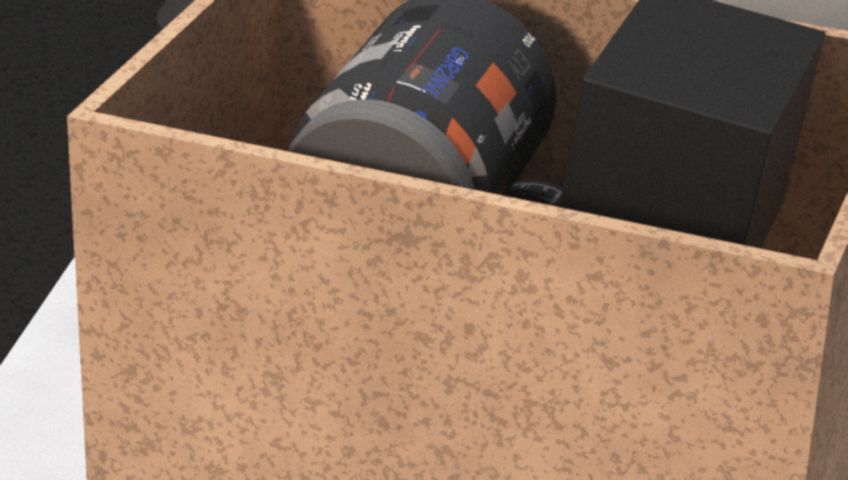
* **lens-to-box at (x=693, y=120) distance:** 90 cm
* **the jar at (x=438, y=98) z distance from camera:** 94 cm
* **closest to lens, the spot at pixel (x=822, y=445) or the spot at pixel (x=499, y=0):** the spot at pixel (x=822, y=445)
* **deeper of the spot at pixel (x=403, y=7) and the spot at pixel (x=24, y=333):** the spot at pixel (x=24, y=333)
* **estimated depth of the spot at pixel (x=297, y=463):** 96 cm
* **real distance the box at (x=693, y=120) to the jar at (x=438, y=98):** 10 cm
* **3D distance between the spot at pixel (x=555, y=441) and the spot at pixel (x=297, y=463):** 11 cm
* **line length the spot at pixel (x=499, y=0) to the spot at pixel (x=403, y=7):** 5 cm
